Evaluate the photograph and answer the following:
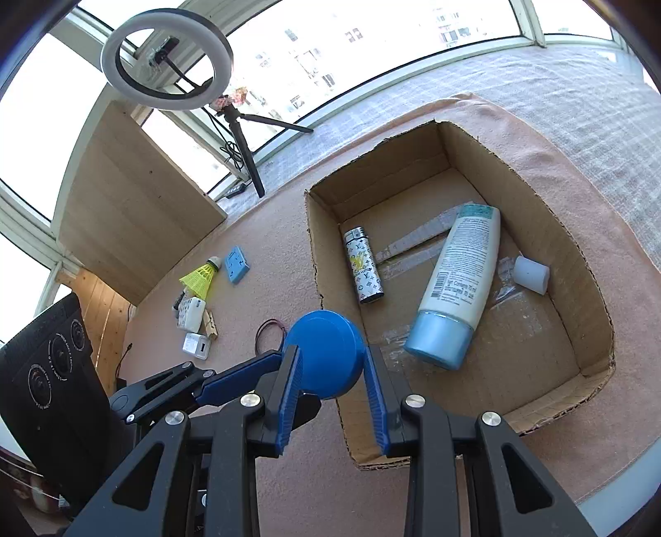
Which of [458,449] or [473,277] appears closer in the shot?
[458,449]

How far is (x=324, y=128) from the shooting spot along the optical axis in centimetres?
46.7

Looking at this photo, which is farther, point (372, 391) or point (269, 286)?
point (269, 286)

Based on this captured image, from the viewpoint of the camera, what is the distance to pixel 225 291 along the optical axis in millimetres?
383

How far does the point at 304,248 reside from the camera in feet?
1.050

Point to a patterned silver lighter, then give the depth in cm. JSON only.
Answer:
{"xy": [364, 266], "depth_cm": 23.3}

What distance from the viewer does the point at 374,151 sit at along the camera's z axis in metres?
0.230

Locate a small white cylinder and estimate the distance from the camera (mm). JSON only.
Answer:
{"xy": [531, 275], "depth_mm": 142}

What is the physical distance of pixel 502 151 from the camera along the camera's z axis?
21.6 cm

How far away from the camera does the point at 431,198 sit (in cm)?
24.0

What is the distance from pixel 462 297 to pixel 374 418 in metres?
0.109

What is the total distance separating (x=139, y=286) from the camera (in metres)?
0.641

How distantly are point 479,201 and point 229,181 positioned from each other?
584mm

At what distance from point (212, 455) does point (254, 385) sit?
0.285 feet

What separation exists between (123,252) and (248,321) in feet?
1.799

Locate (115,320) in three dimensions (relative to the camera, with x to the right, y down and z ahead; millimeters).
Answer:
(-789, 122, 678)

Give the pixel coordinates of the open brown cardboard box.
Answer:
[582,266]

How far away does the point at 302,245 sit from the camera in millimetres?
325

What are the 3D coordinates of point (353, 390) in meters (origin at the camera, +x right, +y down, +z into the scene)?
(0.014, 0.069, 0.160)

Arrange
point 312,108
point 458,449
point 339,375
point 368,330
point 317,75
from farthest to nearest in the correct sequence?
point 312,108
point 317,75
point 368,330
point 339,375
point 458,449

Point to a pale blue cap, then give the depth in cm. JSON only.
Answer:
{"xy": [441, 340], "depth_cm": 15.0}
